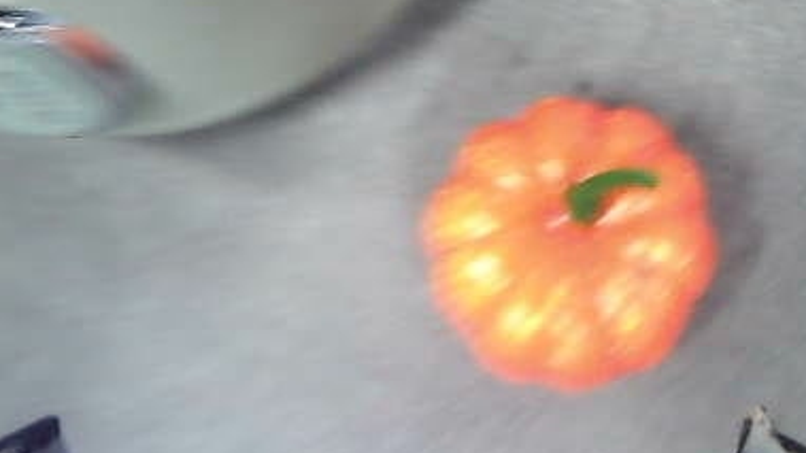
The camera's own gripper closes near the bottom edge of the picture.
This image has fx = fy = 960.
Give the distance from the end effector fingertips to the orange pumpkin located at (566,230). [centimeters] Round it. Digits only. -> 14
